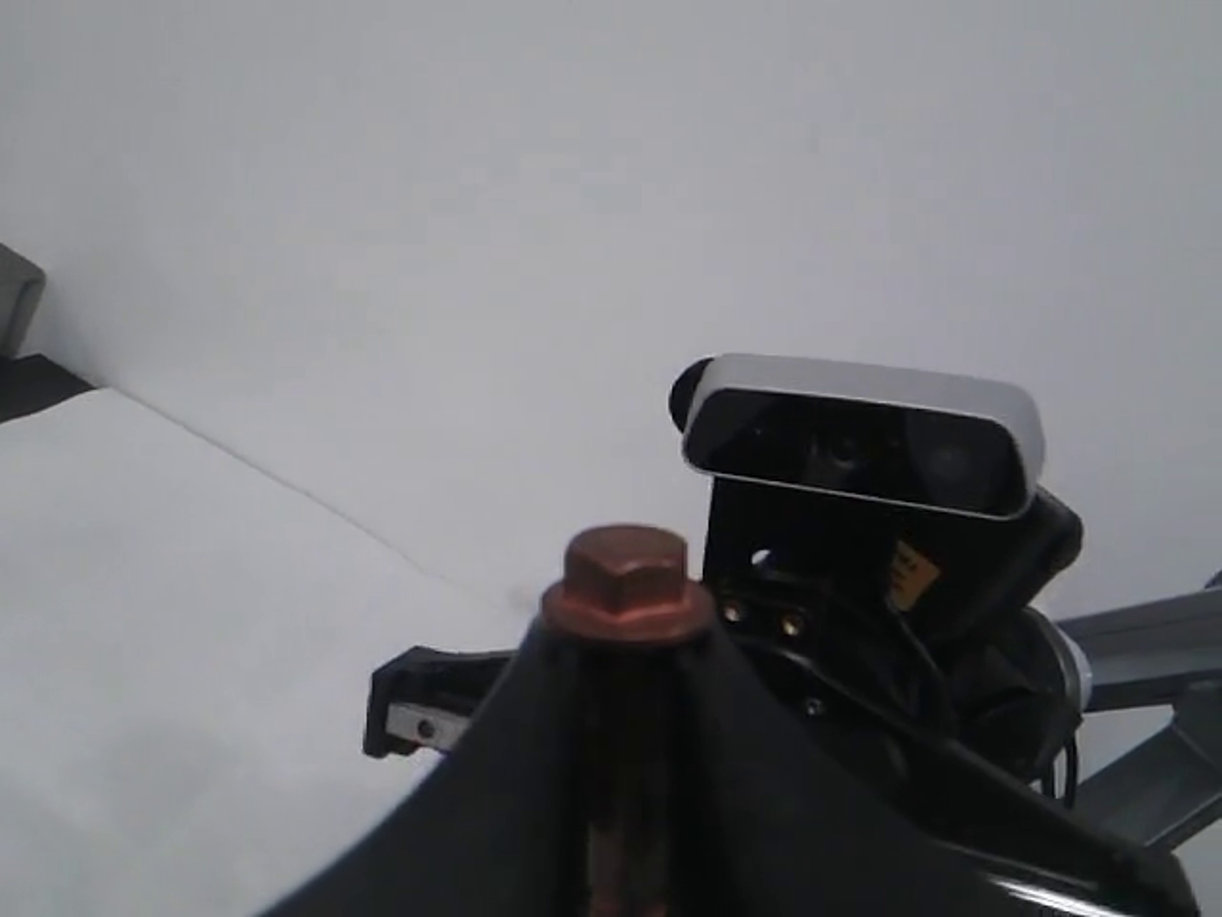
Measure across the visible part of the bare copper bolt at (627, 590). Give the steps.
True span: about 1.3 cm
Endpoints: (626, 641), (630, 527)
Span in the image = sqrt((630 - 626)^2 + (641 - 527)^2) = 114 px
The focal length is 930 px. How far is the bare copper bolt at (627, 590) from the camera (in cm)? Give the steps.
Depth = focal length * true span / span in the image = 930 * 1.3 / 114 = 10.6 cm
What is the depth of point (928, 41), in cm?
64.7
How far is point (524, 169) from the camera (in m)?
0.721
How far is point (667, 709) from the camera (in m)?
0.101
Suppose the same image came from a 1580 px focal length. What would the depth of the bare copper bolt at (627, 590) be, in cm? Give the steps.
Depth = focal length * true span / span in the image = 1580 * 1.3 / 114 = 18.0 cm
